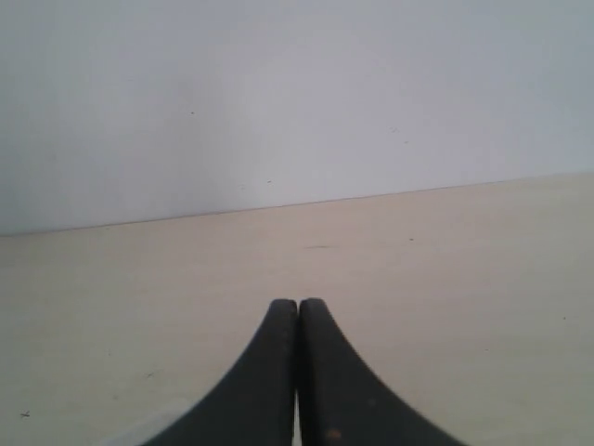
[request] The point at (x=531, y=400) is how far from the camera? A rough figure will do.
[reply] about 34 centimeters
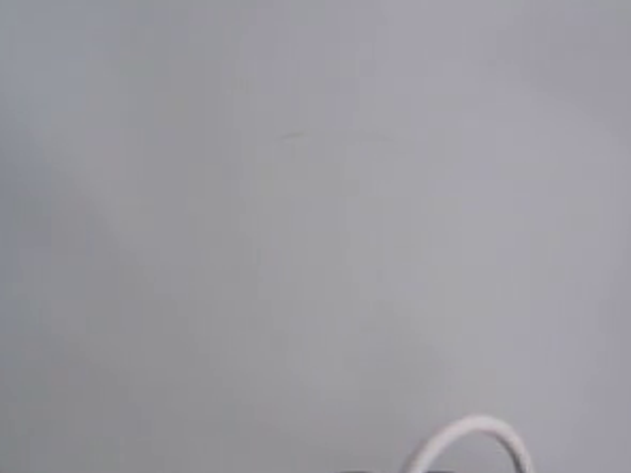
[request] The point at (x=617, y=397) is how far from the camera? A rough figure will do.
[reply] about 51 centimeters
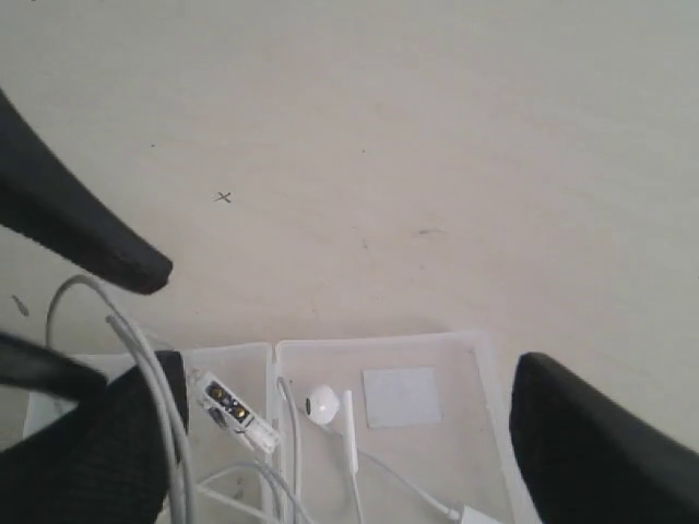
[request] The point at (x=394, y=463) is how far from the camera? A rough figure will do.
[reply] about 22 centimeters
